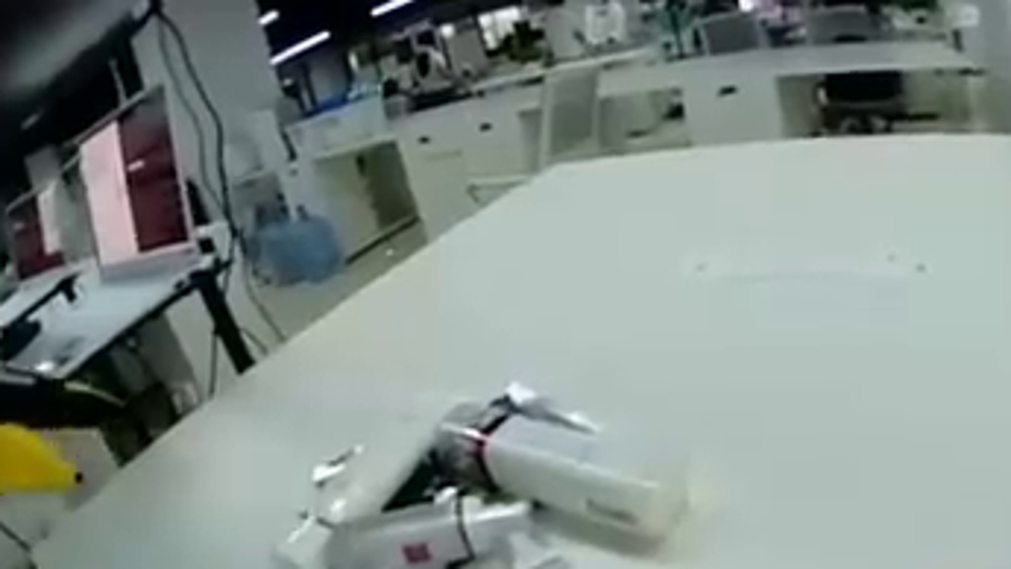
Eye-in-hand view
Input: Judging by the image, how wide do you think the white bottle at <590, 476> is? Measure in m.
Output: 0.046
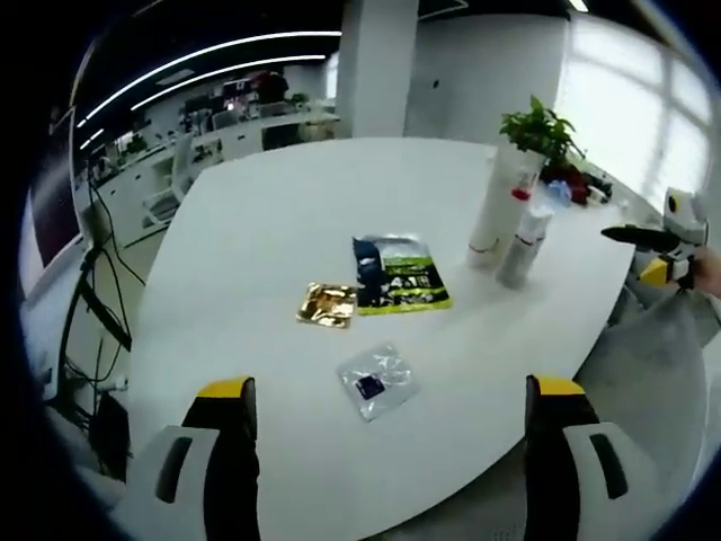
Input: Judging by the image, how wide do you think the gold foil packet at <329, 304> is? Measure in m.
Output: 0.063
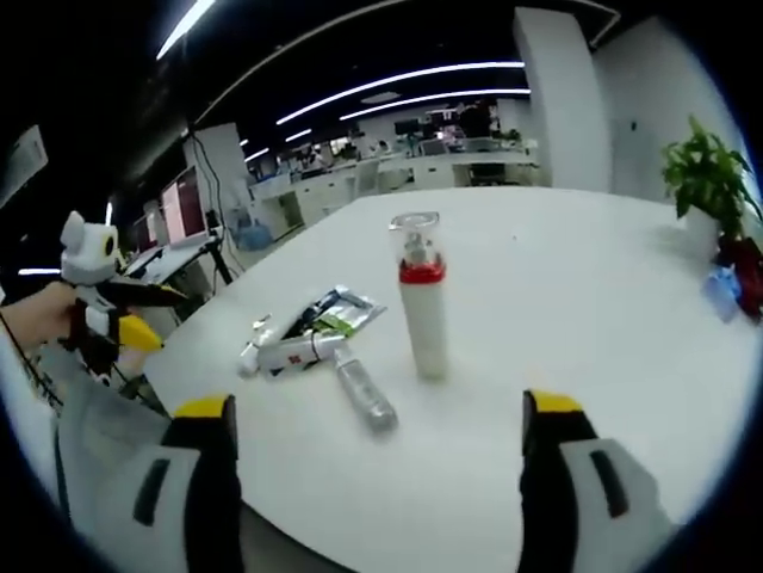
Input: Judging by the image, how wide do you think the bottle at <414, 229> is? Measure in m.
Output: 0.035
